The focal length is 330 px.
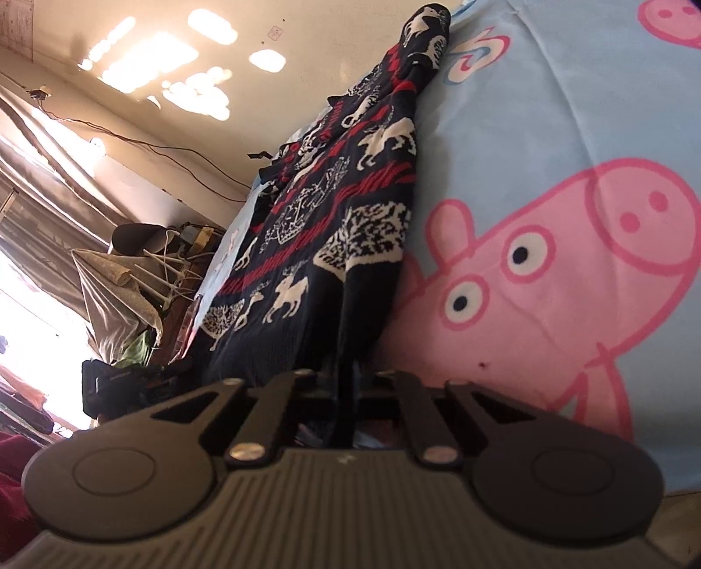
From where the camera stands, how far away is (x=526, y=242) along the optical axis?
11.4 centimetres

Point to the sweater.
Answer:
(333, 210)

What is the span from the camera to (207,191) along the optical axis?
0.963 m

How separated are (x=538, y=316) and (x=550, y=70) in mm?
160

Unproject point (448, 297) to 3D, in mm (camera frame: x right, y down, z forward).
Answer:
(44, 5, 137)

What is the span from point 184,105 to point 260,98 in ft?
0.854

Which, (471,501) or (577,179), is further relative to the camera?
(577,179)

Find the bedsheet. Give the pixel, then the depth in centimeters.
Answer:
[547, 131], 12.5 centimeters

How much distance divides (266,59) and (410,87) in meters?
0.528

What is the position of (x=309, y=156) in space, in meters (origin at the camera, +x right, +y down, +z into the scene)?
(-0.053, -0.184, 0.439)

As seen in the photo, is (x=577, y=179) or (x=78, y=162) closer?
(x=577, y=179)

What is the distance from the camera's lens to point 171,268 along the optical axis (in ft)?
3.054

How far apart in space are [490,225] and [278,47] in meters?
0.674

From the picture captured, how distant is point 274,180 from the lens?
0.518 metres

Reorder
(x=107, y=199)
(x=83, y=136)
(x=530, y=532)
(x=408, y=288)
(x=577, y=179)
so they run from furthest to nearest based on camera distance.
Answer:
(x=107, y=199)
(x=83, y=136)
(x=408, y=288)
(x=577, y=179)
(x=530, y=532)

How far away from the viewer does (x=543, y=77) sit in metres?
0.142

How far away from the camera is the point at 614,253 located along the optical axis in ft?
0.263

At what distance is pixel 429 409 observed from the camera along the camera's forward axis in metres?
0.074

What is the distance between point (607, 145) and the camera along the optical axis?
93 mm
